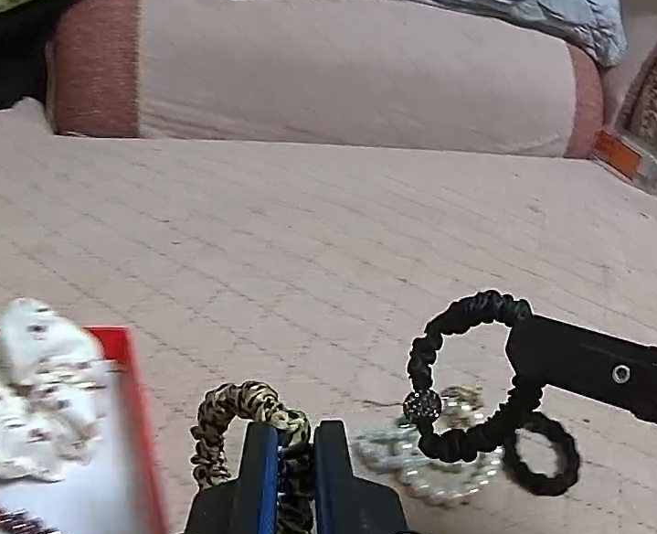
For this image, is the surface at column 237, row 175 less than 80 cm away from the camera? (yes/no)
yes
How far does the surface at column 270, row 140 lie from the point of view of this shot in cm?
66.1 cm
What's the camera depth reading for the surface at column 625, row 317 in cm?
44.8 cm
Measure how far the surface at column 299, row 41 and the surface at column 270, row 140 are from each other. I need it in cm.
12.4 cm
checking depth order, the surface at column 422, row 48 or the surface at column 256, row 280 nearer the camera?
the surface at column 256, row 280
What is the distance between the camera and the surface at column 206, row 118 in cm?
61.9 cm
